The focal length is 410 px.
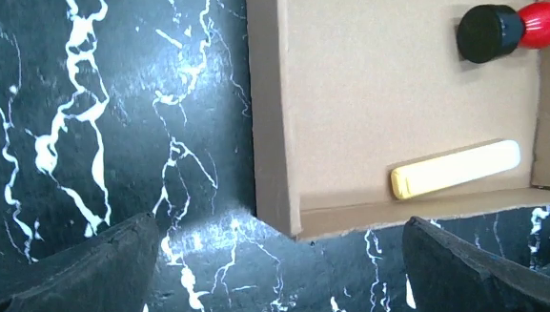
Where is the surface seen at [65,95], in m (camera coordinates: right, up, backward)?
(-0.119, 0.034, -0.237)

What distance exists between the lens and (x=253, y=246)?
27.4cm

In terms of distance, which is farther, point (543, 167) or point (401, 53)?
point (543, 167)

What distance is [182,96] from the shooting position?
25.8 cm

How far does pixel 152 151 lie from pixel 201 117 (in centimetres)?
3.7

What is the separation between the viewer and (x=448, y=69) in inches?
12.59

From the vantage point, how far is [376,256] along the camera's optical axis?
30.5cm

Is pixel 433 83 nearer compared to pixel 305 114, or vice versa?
pixel 305 114

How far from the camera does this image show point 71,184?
0.782ft

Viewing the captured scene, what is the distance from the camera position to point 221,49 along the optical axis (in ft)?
0.87

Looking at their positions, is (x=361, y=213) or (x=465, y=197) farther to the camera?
(x=465, y=197)

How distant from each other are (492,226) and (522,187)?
46mm

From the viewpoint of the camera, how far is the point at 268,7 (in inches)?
8.88

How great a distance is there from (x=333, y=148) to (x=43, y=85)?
18.2cm

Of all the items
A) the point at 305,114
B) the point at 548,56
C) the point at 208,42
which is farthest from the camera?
the point at 548,56

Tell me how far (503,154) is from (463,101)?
55mm

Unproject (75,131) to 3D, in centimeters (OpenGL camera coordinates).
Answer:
(-11.4, 1.4, -23.9)

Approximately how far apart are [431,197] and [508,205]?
5.6 cm

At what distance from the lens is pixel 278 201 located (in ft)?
0.76

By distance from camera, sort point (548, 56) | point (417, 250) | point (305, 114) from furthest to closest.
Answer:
1. point (548, 56)
2. point (305, 114)
3. point (417, 250)

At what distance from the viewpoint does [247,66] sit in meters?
0.27

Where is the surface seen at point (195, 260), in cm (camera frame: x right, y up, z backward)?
(-5.0, -6.7, -26.2)

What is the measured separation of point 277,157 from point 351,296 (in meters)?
0.14
